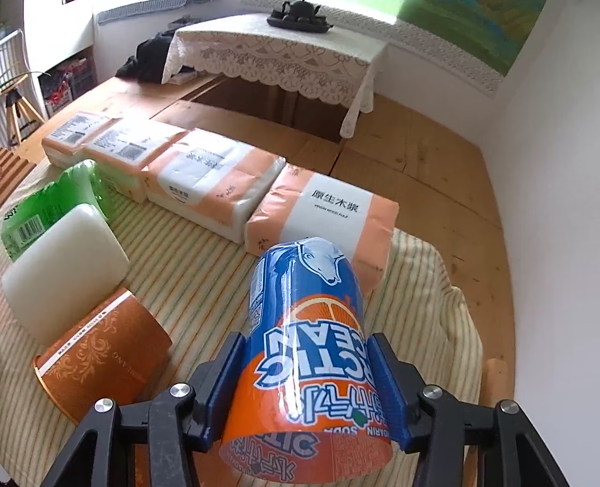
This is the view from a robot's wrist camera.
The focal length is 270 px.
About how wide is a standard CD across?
A standard CD is about 12 centimetres across.
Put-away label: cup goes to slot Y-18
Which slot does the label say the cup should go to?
Slot Y-18
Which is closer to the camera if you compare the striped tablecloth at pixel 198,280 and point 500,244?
striped tablecloth at pixel 198,280
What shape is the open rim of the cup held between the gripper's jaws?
Round
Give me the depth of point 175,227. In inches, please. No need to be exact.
9
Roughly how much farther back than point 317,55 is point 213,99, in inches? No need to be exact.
15
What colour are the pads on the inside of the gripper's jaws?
The pads are dark blue.
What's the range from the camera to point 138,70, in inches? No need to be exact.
40
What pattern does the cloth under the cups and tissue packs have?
It has a pattern of stripes.
